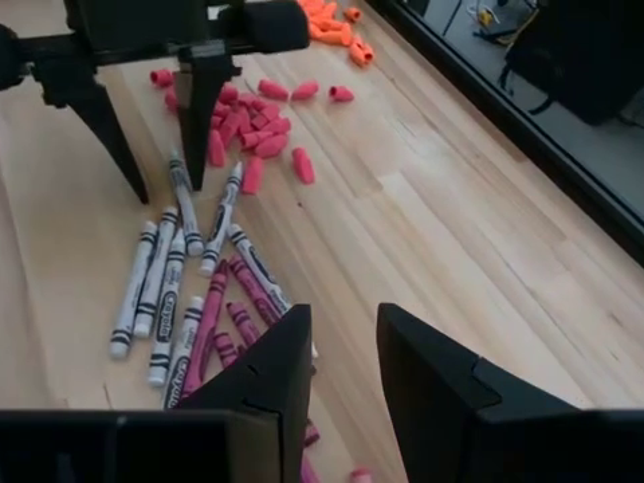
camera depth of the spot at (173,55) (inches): 9.4
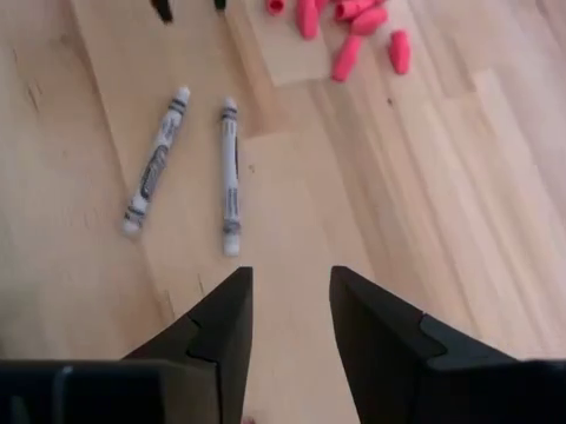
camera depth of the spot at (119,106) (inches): 7.6
